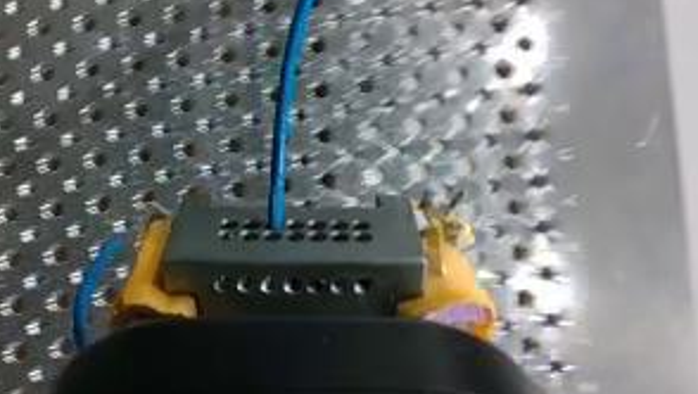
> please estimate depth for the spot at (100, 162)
31.0 cm
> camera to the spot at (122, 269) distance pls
30.4 cm
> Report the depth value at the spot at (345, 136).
31.4 cm
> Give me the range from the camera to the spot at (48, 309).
30.1 cm
